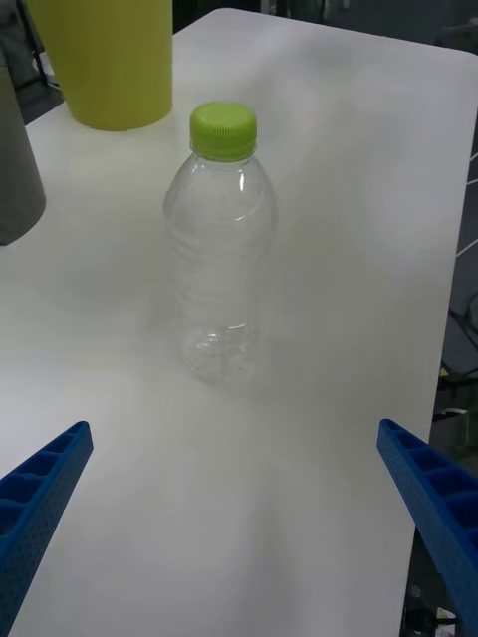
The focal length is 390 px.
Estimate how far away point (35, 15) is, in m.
0.466
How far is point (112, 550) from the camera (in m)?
0.255
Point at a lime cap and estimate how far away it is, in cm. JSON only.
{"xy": [223, 129], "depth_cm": 17.1}
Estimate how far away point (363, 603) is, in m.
0.245
